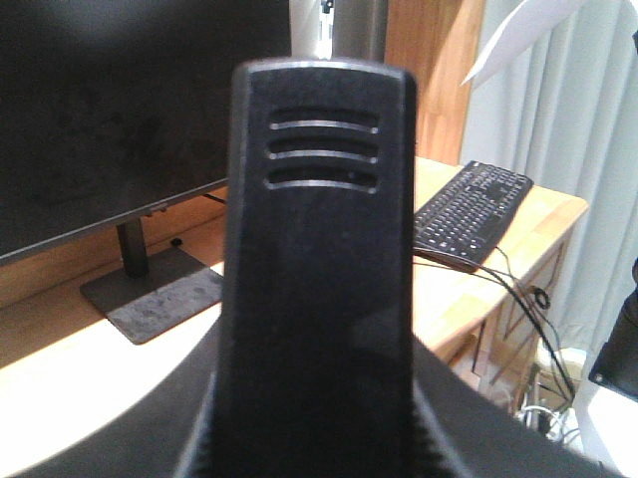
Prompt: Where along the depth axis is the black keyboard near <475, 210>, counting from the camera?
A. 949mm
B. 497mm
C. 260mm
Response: A.

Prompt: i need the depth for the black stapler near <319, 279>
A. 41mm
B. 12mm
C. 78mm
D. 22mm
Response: C.

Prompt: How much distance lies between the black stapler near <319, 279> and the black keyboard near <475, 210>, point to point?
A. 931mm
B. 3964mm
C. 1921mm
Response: A.

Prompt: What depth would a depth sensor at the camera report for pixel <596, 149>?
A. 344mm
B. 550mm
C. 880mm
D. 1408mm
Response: D.

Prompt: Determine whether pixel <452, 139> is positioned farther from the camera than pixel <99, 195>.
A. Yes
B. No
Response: A.

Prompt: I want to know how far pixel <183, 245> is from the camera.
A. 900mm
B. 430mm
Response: A.

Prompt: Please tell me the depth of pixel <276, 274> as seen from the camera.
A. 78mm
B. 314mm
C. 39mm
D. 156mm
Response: A.

